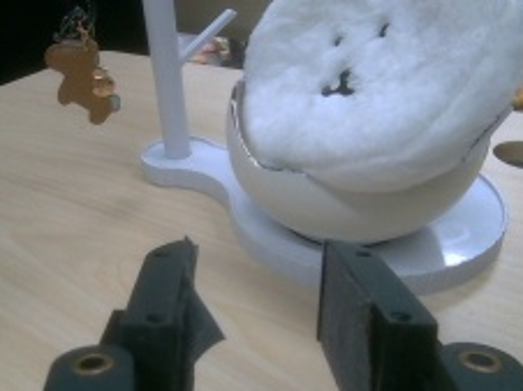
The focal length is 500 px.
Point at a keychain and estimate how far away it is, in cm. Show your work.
Pixel: (70, 54)
Edge pixels: (44, 55), (95, 42)
Span in pixels = √((95 - 44)² + (55 - 42)²) = 53 px
Physical span ≈ 3.4 cm
Distance from the camera = focal length · physical span / span in pixels = 500 · 3.4 / 53 = 32.1 cm
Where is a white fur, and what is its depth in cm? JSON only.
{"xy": [373, 139], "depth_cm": 19.5}
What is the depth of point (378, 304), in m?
0.08
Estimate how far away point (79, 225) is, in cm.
34.3
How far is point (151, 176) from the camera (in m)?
0.38
